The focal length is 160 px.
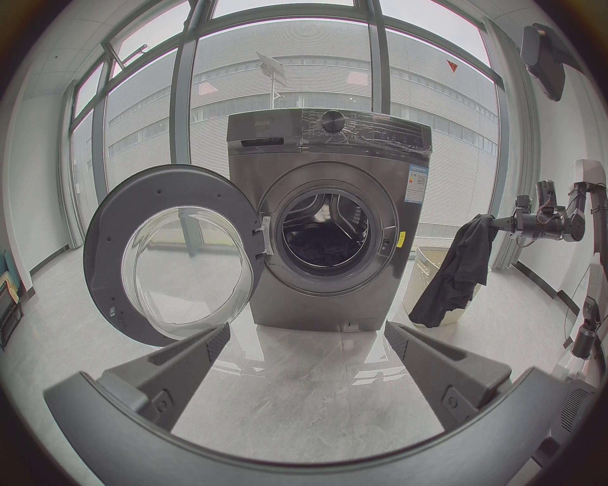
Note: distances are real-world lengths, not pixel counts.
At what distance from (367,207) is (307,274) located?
0.976ft

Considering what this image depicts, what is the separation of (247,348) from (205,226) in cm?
55.8

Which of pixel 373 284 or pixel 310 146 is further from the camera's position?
pixel 373 284

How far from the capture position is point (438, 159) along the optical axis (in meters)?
1.021

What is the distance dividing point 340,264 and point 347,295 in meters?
0.117

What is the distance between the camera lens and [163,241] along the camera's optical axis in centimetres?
26.6

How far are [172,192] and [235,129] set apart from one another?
252mm

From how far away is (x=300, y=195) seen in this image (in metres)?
0.450

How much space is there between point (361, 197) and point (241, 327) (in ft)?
2.437

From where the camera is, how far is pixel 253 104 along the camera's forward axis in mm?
973

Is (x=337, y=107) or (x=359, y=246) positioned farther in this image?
(x=337, y=107)

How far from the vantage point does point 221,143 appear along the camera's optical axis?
1.084 metres

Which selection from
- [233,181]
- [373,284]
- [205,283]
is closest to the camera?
[205,283]

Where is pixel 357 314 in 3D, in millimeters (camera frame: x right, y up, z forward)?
(218, -298, 625)

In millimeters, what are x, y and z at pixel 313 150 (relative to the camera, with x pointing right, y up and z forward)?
(24, 238, 393)

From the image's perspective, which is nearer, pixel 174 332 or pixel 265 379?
pixel 174 332

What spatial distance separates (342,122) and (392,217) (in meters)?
0.300

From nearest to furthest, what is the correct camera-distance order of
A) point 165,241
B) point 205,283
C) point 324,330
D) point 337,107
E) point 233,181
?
point 165,241 < point 205,283 < point 233,181 < point 324,330 < point 337,107

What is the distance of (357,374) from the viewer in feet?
1.653

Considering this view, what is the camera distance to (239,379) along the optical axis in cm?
47.3

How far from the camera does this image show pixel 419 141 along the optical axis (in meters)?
0.348

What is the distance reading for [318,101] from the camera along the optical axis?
943mm

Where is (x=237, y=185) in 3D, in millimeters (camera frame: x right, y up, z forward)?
(-196, 168, 449)
